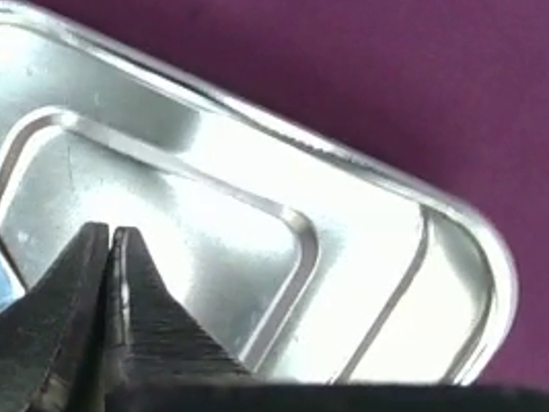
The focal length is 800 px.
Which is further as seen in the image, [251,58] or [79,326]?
[251,58]

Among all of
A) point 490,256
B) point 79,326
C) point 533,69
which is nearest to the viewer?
point 79,326

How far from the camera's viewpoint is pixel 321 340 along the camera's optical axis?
25.3 centimetres

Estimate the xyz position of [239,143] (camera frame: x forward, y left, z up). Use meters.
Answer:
(0.222, 0.010, 0.017)

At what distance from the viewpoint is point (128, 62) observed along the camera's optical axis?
0.20 metres

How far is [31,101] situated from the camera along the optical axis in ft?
0.69

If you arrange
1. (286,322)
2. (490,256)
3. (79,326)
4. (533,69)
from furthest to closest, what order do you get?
(286,322), (533,69), (490,256), (79,326)

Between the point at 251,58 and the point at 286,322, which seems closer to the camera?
the point at 251,58

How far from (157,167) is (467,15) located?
0.09 meters

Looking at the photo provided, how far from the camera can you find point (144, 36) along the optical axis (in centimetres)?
20.8

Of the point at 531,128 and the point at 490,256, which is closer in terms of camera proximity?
the point at 490,256

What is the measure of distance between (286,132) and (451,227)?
54mm

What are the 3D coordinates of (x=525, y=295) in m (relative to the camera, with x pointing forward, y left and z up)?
(0.255, -0.073, -0.026)

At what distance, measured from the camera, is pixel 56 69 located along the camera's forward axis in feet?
0.68

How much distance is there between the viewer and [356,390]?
35 mm

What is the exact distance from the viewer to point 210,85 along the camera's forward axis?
0.21 m

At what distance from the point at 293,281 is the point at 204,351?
15.5 cm

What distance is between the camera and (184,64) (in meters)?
0.21

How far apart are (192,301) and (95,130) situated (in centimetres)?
6.1

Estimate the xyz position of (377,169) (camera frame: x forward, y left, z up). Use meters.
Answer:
(0.218, -0.026, 0.010)

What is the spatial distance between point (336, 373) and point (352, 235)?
1.86 inches

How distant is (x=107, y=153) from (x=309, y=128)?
5.6 centimetres

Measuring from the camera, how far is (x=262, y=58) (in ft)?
0.70
